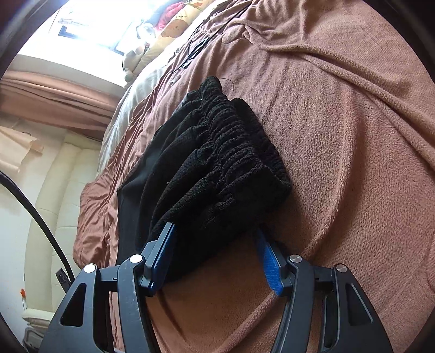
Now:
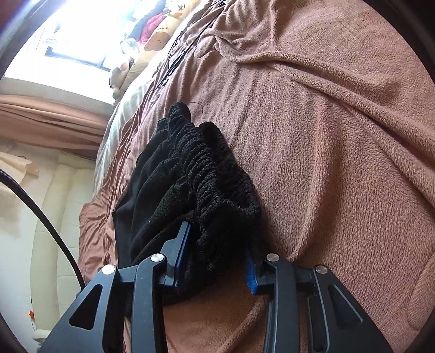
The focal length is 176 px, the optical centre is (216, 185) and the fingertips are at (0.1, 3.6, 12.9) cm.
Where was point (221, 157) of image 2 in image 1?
[252, 130]
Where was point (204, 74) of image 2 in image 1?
[232, 58]
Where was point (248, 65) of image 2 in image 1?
[279, 54]
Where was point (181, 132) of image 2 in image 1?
[214, 102]
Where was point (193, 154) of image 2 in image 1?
[225, 123]
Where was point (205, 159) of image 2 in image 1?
[239, 129]
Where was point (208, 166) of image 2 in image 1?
[244, 135]
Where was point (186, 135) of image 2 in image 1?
[218, 105]
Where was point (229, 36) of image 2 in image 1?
[259, 27]
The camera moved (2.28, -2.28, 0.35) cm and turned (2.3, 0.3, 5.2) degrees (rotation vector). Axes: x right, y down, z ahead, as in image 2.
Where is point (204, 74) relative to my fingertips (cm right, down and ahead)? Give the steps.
Same point in image 1: (232, 58)
Lens distortion: too large to triangulate
Estimated depth ≈ 21.4 cm
Right of the camera ≈ -1.7 cm
Down from the camera ≈ -15.9 cm
From the fingertips = (right, down, depth) - fingertips = (-1.7, -15.9, 21.4) - (0.1, 3.6, 12.9) = (-1.8, -19.5, 8.5) cm
If I closed now, would that point be between the fingertips? no
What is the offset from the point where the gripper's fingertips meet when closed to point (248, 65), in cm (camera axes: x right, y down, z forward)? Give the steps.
Same point in image 1: (279, 54)
Lens distortion: too large to triangulate
Estimated depth ≈ 15.0 cm
Right of the camera ≈ 3.4 cm
Down from the camera ≈ -12.6 cm
From the fingertips = (right, down, depth) - fingertips = (3.4, -12.6, 15.0) - (0.1, 3.6, 12.9) = (3.3, -16.2, 2.1) cm
If I closed now, would that point be between the fingertips? no
